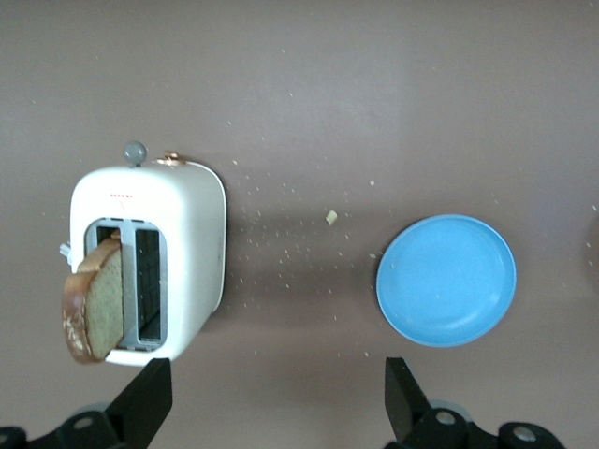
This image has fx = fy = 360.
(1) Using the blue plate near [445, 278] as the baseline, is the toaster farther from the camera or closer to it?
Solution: Closer
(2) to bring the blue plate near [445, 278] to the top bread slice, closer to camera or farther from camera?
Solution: Closer
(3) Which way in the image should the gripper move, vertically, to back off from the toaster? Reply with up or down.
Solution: Down
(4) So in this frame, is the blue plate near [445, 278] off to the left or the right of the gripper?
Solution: Right
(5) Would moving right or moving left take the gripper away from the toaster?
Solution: Right
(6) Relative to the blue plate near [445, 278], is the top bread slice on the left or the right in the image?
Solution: Left
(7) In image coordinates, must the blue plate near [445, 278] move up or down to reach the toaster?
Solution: Up
